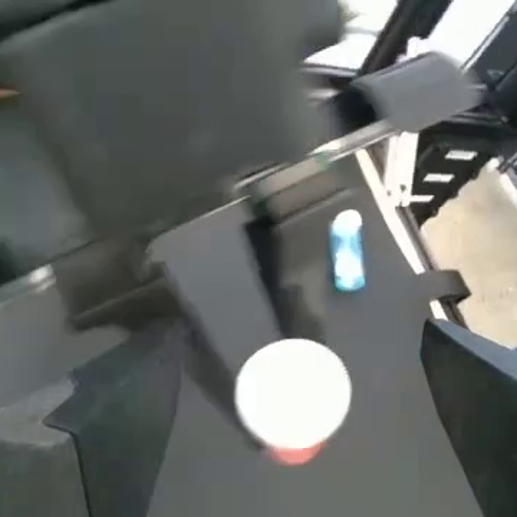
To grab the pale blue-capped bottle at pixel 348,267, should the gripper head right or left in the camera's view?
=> right
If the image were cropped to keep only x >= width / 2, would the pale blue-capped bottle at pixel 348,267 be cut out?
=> no
